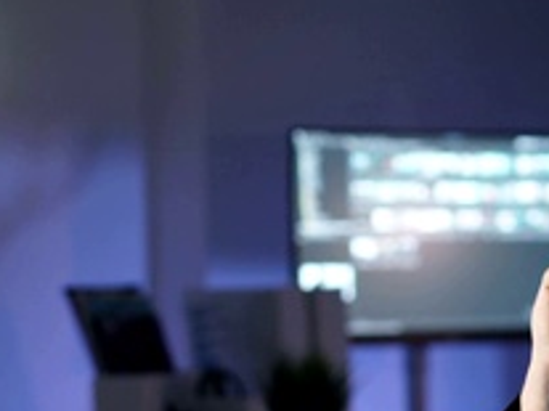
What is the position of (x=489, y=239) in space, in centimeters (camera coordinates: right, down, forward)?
(45, 7, 484)

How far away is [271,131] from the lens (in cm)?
490

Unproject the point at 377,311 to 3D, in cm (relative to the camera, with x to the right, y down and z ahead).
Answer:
(21, 21, 466)

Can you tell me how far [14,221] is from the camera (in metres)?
4.44

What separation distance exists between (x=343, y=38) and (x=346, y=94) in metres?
0.12

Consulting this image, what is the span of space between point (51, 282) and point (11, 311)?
114 mm

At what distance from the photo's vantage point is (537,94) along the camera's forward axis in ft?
18.1

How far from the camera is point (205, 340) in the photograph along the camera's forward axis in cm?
429

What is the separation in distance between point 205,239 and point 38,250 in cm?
41

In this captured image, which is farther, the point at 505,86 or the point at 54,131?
the point at 505,86

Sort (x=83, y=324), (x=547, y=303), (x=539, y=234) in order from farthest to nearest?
1. (x=539, y=234)
2. (x=83, y=324)
3. (x=547, y=303)

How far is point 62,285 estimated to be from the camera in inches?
178

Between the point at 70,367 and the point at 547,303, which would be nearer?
the point at 547,303

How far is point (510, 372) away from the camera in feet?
18.0

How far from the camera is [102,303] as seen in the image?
4.24 meters

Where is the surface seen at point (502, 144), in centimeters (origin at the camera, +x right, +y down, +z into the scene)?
(48, -13, 485)

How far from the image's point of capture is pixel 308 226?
4528mm

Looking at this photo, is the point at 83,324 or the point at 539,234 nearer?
the point at 83,324

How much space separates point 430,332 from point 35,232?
2.79 ft

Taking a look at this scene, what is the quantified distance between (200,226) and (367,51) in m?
0.66

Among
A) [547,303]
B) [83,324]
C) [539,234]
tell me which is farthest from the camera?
[539,234]

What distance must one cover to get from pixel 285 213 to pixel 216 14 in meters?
0.46

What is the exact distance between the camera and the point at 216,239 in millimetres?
4780
